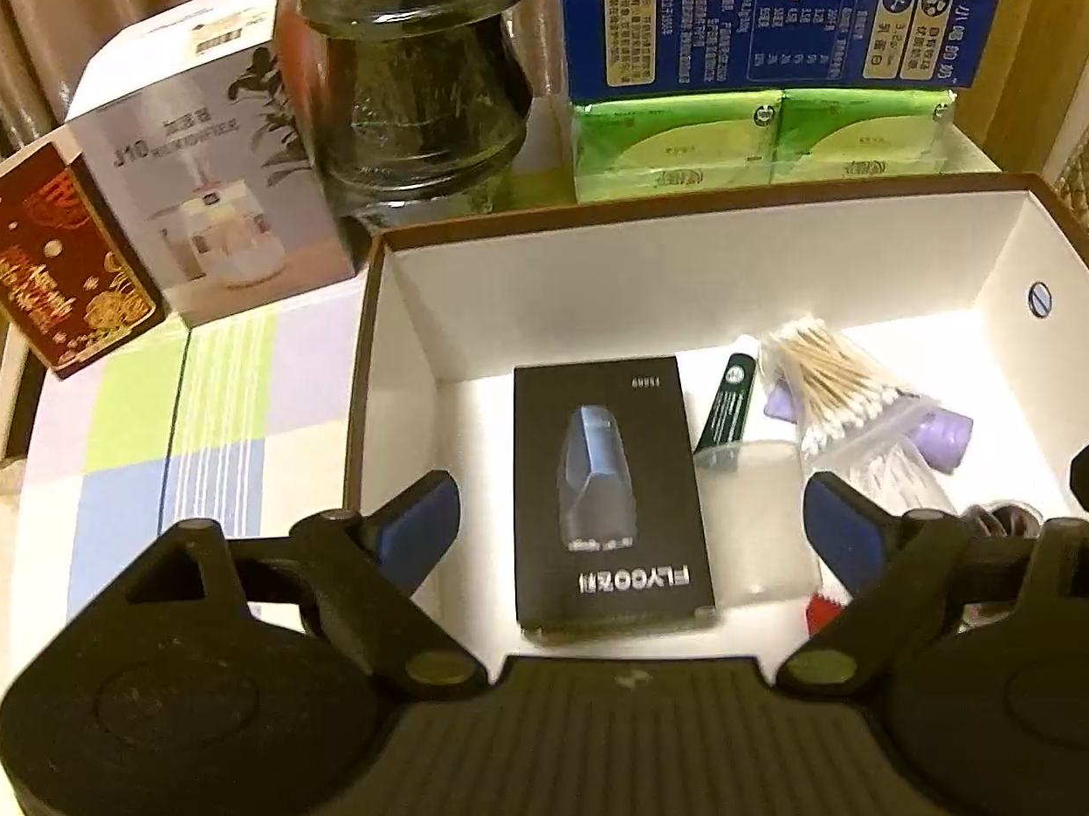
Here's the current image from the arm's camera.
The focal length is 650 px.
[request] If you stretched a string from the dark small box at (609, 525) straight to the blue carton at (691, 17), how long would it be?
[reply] Around 26.8 cm
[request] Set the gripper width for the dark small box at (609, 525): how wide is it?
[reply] Around 7.7 cm
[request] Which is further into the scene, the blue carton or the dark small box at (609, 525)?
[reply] The blue carton
